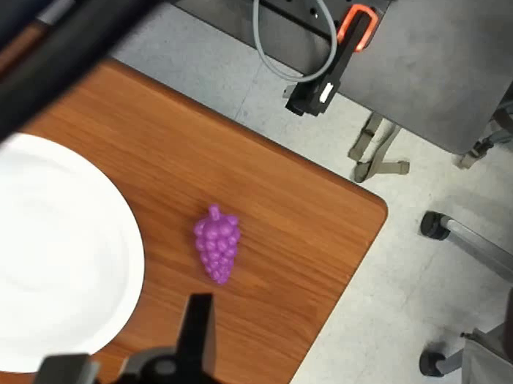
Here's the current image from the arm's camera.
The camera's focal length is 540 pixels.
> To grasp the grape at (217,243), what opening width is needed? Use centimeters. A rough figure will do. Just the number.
4
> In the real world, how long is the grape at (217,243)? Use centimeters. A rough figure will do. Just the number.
6
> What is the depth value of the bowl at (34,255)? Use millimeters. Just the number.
509
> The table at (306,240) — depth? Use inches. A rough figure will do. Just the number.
21
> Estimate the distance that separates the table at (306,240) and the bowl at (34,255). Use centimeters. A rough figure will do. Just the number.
26
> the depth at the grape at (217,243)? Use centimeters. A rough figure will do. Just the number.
50
